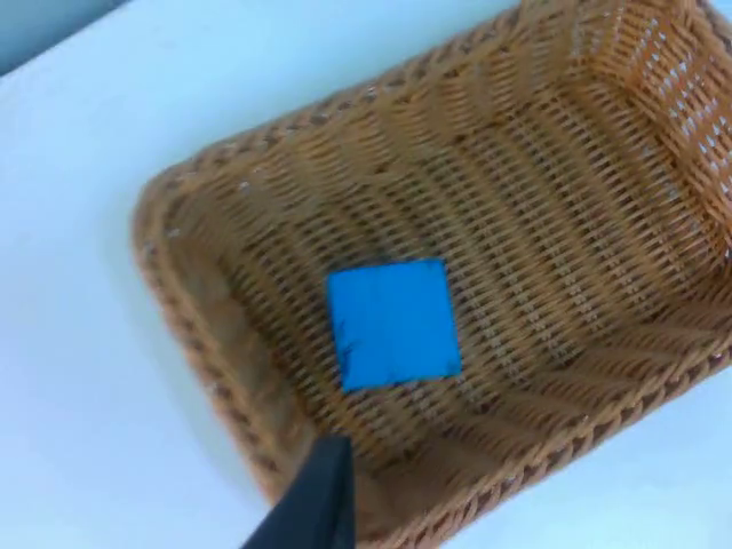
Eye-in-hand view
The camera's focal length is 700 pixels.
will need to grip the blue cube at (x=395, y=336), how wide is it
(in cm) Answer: 4.9
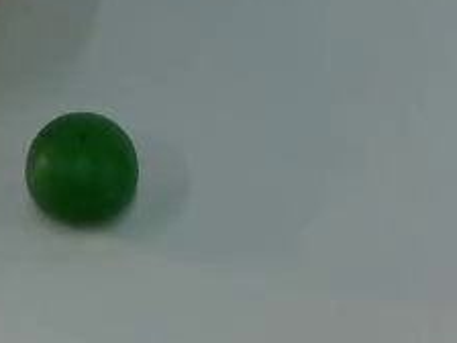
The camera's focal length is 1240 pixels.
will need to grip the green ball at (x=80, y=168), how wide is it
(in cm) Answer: 4.1
